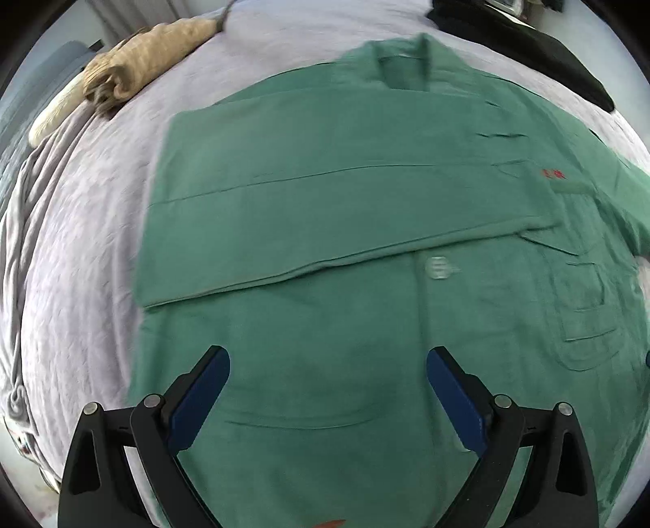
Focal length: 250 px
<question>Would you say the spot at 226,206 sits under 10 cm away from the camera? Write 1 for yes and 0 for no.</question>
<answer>0</answer>
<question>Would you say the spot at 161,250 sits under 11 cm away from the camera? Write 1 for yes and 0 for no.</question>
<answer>0</answer>
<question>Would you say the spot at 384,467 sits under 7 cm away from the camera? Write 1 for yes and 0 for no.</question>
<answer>0</answer>
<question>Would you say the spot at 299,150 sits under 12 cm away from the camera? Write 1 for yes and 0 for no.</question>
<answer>0</answer>
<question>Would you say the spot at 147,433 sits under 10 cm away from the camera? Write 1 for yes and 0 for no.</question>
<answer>1</answer>
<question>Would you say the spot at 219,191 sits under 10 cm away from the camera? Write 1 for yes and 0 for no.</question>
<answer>0</answer>
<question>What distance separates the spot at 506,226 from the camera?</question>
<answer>15.0 cm</answer>
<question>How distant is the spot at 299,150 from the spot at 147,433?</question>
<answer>21.0 cm</answer>
